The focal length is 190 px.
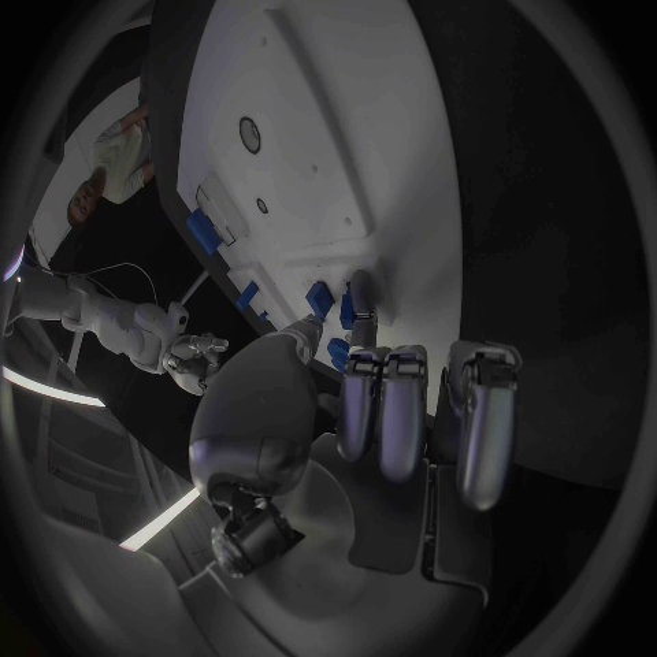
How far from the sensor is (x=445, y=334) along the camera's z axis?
116 mm

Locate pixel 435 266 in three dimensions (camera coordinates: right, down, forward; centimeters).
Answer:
(5.7, -2.8, 8.9)

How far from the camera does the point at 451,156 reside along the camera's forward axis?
0.167 ft

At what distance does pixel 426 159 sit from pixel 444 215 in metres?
0.022

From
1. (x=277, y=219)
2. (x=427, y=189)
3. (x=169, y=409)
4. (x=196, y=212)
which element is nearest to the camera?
(x=427, y=189)

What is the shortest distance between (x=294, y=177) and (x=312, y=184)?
13 millimetres

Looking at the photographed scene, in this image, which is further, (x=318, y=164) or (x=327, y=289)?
(x=327, y=289)

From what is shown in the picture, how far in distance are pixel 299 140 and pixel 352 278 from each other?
2.88 inches

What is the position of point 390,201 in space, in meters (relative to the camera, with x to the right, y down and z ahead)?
(0.030, -0.051, 0.081)

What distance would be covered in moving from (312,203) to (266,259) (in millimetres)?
123

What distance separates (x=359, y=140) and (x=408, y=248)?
52mm

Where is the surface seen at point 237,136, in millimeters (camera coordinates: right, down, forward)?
(-63, -105, 89)

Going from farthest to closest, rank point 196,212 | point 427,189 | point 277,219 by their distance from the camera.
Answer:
point 196,212 → point 277,219 → point 427,189

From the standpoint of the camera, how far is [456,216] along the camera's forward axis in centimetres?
6.5

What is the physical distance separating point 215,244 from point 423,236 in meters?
0.265

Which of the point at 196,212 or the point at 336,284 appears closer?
the point at 336,284

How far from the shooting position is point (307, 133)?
0.070 meters

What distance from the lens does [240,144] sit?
94 mm

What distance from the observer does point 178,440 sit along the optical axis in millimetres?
994

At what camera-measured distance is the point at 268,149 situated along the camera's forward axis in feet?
0.288

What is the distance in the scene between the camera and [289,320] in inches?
10.35

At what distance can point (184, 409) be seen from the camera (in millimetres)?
1017
